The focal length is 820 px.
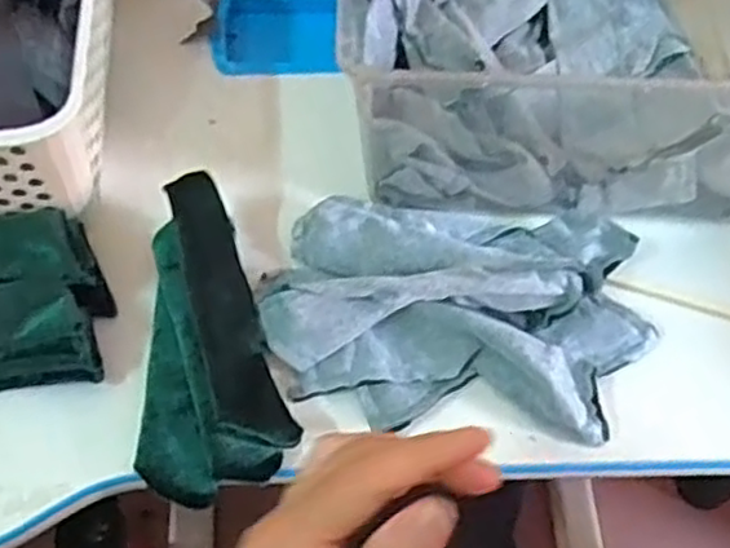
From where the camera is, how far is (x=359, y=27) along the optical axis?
1.693 ft

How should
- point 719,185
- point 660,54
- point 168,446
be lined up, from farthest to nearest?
point 660,54
point 719,185
point 168,446

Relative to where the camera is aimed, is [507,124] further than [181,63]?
No

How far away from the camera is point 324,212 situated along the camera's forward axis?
512mm

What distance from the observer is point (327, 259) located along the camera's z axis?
501 mm

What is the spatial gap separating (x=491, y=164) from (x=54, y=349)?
270 mm

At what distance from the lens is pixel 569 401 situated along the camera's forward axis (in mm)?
445

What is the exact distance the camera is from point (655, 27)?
0.611 metres

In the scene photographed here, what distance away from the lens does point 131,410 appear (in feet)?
1.479

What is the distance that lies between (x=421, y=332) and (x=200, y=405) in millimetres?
131

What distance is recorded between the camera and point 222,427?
42.0 cm

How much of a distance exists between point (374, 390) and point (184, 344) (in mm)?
109

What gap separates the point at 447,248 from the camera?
48.8cm

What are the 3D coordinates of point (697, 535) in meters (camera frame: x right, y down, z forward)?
(0.409, 0.323, 1.030)

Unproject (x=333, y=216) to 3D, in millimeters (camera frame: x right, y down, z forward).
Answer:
(-19, -36, 508)

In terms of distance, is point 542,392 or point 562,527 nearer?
point 542,392

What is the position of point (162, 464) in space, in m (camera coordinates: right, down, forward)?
(-0.106, 0.099, 0.420)

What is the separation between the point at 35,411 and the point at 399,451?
26.4cm

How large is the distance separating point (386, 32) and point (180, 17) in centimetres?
18.8

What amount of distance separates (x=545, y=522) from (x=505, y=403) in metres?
0.617

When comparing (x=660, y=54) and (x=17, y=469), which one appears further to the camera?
(x=660, y=54)

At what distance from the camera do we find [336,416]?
45.6 cm

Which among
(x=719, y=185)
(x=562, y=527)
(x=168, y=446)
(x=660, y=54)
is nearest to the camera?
(x=168, y=446)
